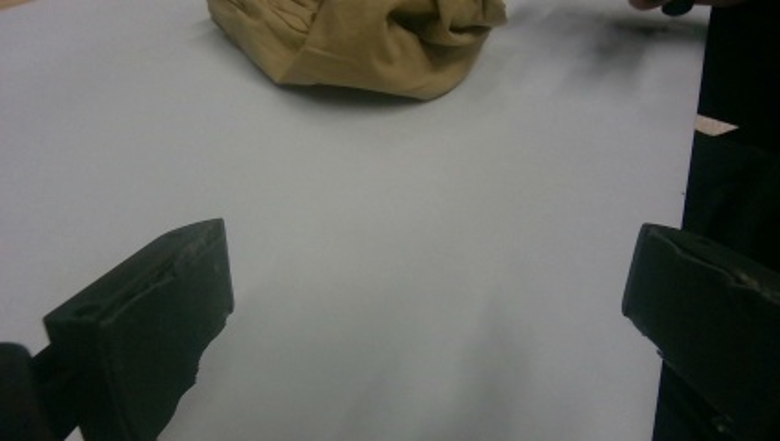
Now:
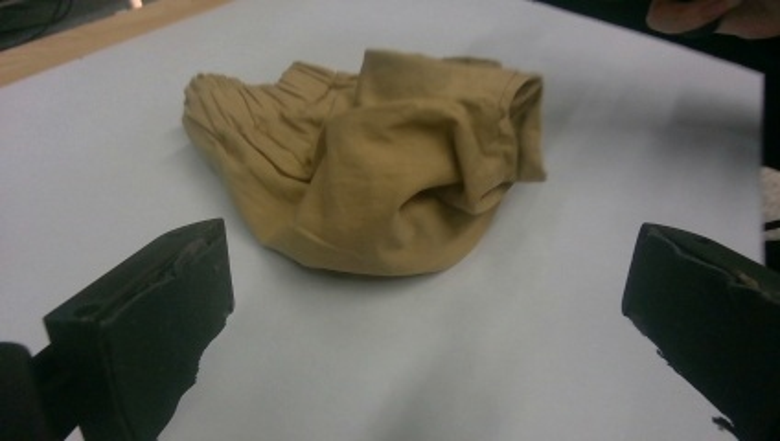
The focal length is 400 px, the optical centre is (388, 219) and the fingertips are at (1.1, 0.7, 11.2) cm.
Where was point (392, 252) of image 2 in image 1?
[385, 65]
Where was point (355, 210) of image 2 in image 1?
[352, 22]
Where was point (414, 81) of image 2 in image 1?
out of view
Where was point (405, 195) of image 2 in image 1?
[390, 4]
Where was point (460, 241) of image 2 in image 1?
[442, 77]
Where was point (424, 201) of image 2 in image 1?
[406, 29]
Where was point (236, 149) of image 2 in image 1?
[254, 11]
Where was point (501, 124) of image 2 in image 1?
out of view
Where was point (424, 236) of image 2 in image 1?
[408, 57]
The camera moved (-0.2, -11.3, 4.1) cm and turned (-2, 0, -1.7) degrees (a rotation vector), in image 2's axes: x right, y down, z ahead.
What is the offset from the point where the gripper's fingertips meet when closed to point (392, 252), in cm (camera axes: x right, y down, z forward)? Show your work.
Match in image 1: (385, 65)
Lens distortion: small
Corrected for the turn = (385, 65) rotated by (2, 0, 1.7) degrees = (390, 49)
Disparity in y = 49 - 252 = -203 px
Pixels from centre = 49 - 219 = -170 px
Depth = (focal length * move down - pixels from centre * move ahead) / disparity = (400 * (-11.3) - (-170) * 4.1) / (-203) = (-4520 - (-697)) / (-203) = -3823 / (-203) = 18.8 cm
Right of the camera = (x - centre x) * depth / focal length = (392 - 388) * 18.8 / 400 = 0.2 cm
Down from the camera = (y - centre y) * depth / focal length = (252 - 219) * 18.8 / 400 = 1.6 cm
From the fingertips = (right, down, depth) - fingertips = (0.2, 1.6, 18.8) - (1.1, 0.7, 11.2) = (-0.9, 0.9, 7.6) cm
Between the fingers? no
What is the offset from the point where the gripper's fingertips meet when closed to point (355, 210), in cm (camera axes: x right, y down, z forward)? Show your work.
Match in image 1: (352, 22)
Lens distortion: small
Corrected for the turn = (352, 22) rotated by (2, 0, 1.7) degrees = (358, 3)
Disparity in y = 3 - 210 = -207 px
Pixels from centre = 3 - 219 = -216 px
Depth = (focal length * move down - pixels from centre * move ahead) / disparity = (400 * (-11.3) - (-216) * 4.1) / (-207) = (-4520 - (-885.6)) / (-207) = -3634.4 / (-207) = 17.6 cm
Right of the camera = (x - centre x) * depth / focal length = (355 - 388) * 17.6 / 400 = -1.5 cm
Down from the camera = (y - centre y) * depth / focal length = (210 - 219) * 17.6 / 400 = -0.4 cm
From the fingertips = (right, down, depth) - fingertips = (-1.5, -0.4, 17.6) - (1.1, 0.7, 11.2) = (-2.6, -1.1, 6.4) cm
Between the fingers? no
